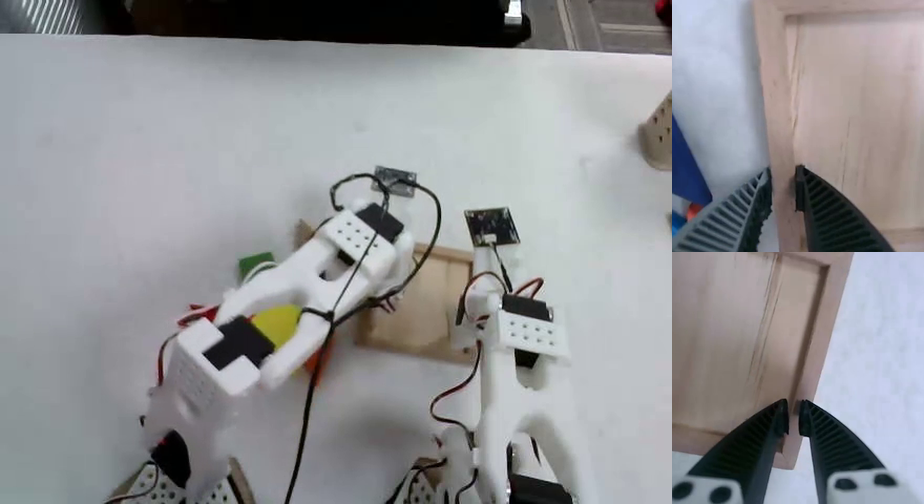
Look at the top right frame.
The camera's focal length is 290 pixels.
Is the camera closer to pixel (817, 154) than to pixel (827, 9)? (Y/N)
N
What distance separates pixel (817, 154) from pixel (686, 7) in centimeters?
7.5
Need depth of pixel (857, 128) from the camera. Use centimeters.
11.6
